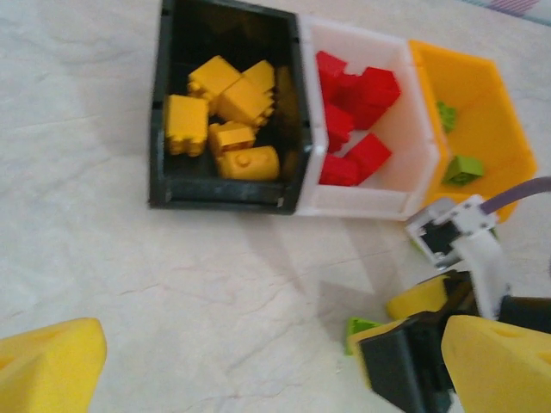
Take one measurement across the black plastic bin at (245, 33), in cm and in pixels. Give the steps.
Physical size ~ 11.9 cm
Opposite edges: (151, 101), (308, 109)
Size in pixels = sqrt((308 - 151)**2 + (109 - 101)**2) = 157 px
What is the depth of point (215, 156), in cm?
31.0
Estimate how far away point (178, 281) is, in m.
0.270
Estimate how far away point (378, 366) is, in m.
0.222
